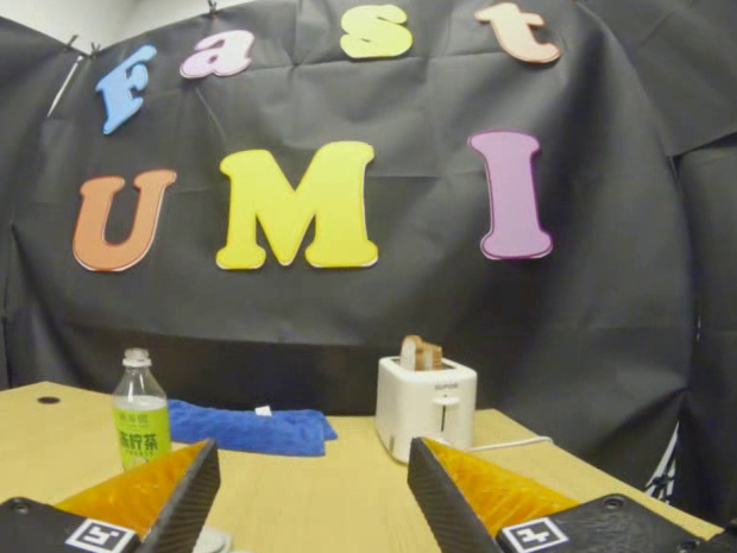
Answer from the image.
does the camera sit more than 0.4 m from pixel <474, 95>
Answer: Yes.
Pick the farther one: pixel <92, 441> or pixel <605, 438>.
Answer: pixel <605, 438>
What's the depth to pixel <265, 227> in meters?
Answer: 0.807
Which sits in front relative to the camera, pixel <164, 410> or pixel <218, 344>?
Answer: pixel <164, 410>
